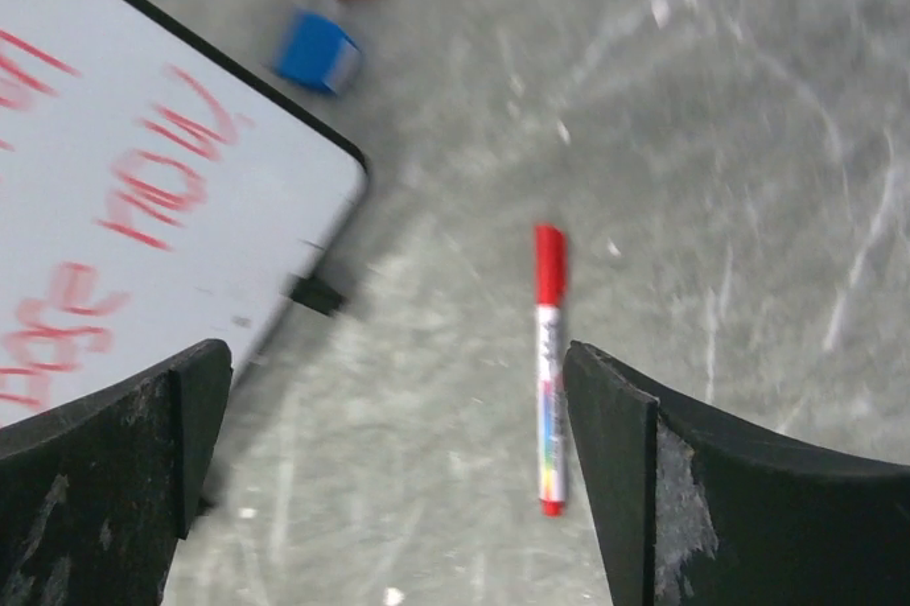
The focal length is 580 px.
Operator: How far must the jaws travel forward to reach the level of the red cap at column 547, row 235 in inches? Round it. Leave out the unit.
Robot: 5
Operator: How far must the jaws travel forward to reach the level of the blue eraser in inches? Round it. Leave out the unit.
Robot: 10
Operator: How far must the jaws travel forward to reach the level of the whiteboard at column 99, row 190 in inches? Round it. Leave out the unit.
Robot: 5
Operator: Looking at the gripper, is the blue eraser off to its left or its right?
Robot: left
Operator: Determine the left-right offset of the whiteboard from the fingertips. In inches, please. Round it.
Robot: left by 6
